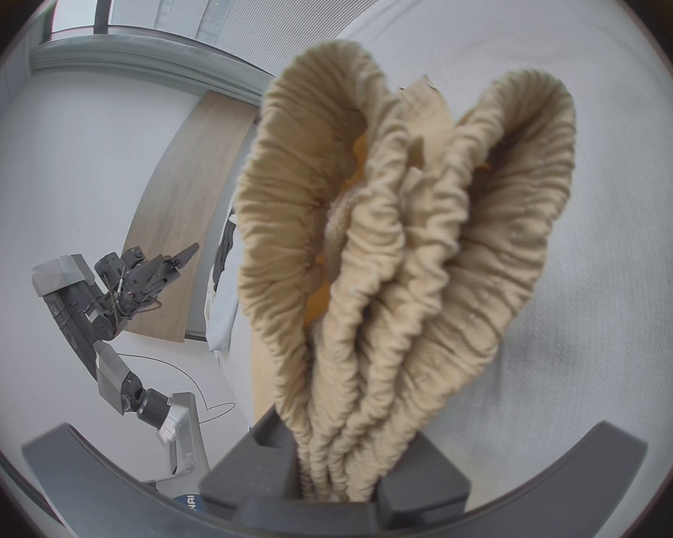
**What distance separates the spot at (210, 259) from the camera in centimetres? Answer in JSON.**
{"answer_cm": 87}

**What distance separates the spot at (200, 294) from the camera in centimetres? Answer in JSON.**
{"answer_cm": 83}

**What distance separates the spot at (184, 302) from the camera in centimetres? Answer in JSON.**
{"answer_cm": 78}

